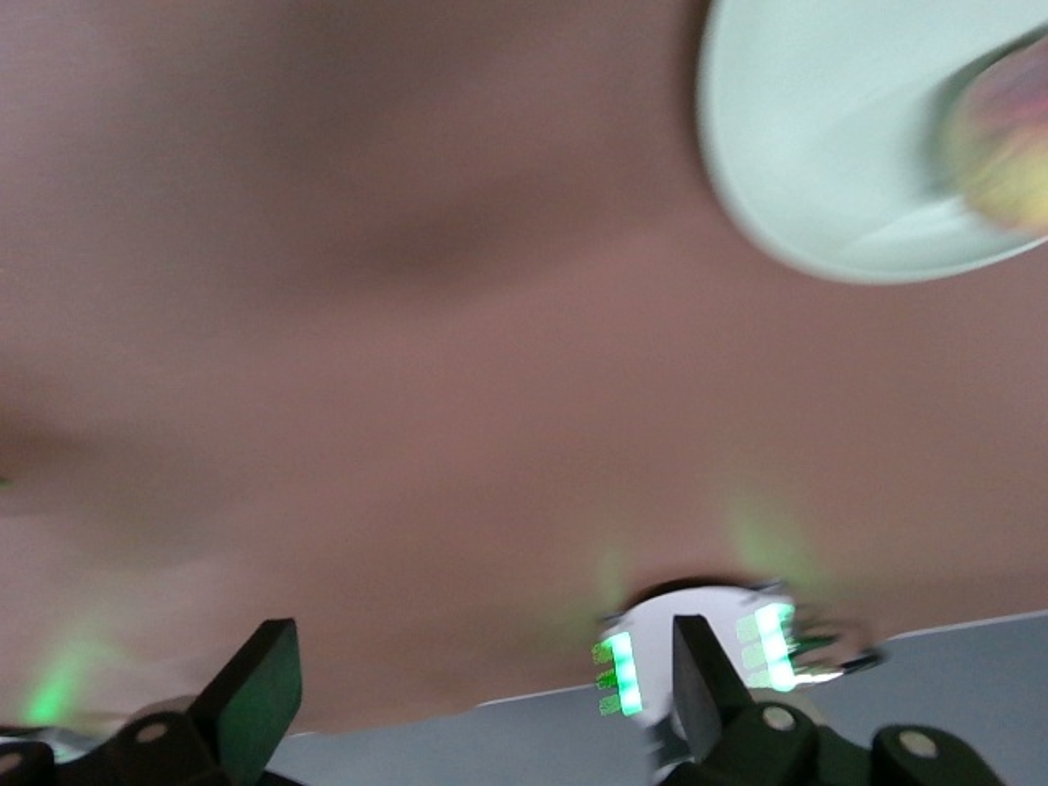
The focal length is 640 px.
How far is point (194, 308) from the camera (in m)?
0.35
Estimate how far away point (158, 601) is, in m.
0.63
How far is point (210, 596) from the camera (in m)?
0.62
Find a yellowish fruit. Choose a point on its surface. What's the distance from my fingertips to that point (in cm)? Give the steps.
Where the fingertips would meet: pixel (486, 626), depth ≈ 16.4 cm
Yellowish fruit: pixel (1002, 148), depth ≈ 23.5 cm
Ahead = object depth − fingertip depth = 23.5 − 16.4 = 7.1 cm
Right of the fingertips ≈ 18.9 cm
Down from the fingertips ≈ -15.3 cm
Total distance = √(ahead² + right² + down²) = √(7.1² + 18.9² + (-15.3)²) = 25.3 cm
